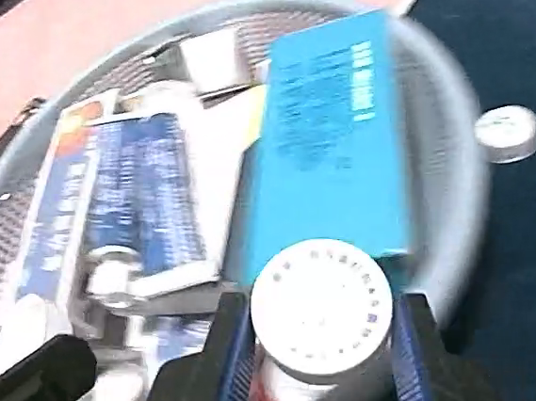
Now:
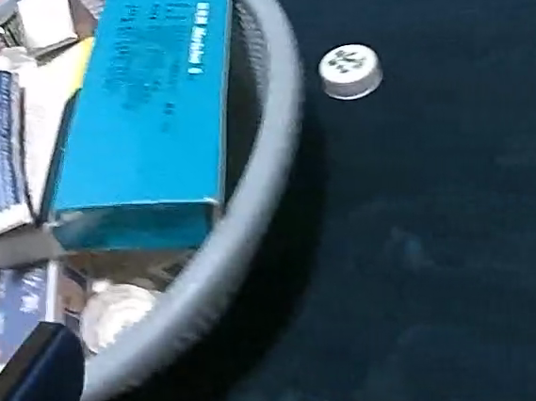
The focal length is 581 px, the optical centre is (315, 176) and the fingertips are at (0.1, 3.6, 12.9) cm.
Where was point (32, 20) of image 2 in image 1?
[195, 59]
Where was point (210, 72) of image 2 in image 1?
[382, 126]
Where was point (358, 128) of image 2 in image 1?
[512, 192]
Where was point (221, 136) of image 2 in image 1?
[404, 194]
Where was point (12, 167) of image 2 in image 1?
[189, 219]
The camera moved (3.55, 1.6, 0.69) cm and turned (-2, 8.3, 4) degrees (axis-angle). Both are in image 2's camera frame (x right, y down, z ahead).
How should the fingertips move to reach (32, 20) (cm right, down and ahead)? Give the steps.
In image 1: (195, 59)
Lens distortion: too large to triangulate
Depth by eye ≈ 23.5 cm
Right of the camera ≈ -12.9 cm
Down from the camera ≈ -7.1 cm
Offset = (right, down, depth) - fingertips = (-12.9, -7.1, 23.5) - (0.1, 3.6, 12.9) = (-13.0, -10.7, 10.6) cm
Between the fingers? no
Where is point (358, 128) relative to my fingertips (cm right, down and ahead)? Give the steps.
In image 1: (512, 192)
Lens distortion: too large to triangulate
Depth by eye ≈ 28.0 cm
Right of the camera = (x - centre x) · depth / focal length = (358 - 315) · 28.0 / 581 = 2.1 cm
Down from the camera = (y - centre y) · depth / focal length = (128 - 176) · 28.0 / 581 = -2.3 cm
Offset = (right, down, depth) - fingertips = (2.1, -2.3, 28.0) - (0.1, 3.6, 12.9) = (2.0, -5.9, 15.1) cm
Between the fingers? no
